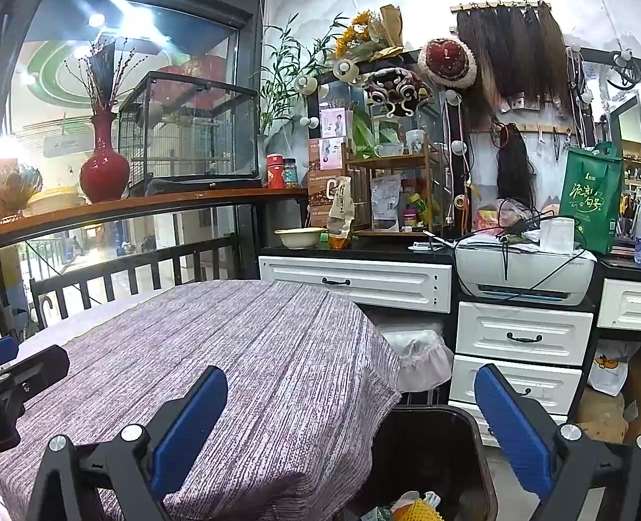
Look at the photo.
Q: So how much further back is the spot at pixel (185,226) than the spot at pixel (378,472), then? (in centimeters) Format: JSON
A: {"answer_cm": 116.4}
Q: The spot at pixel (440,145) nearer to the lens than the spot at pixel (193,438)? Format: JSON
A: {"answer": false}
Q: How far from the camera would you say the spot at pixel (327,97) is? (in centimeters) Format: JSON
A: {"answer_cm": 139.5}
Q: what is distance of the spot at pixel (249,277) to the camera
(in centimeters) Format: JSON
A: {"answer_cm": 186.2}
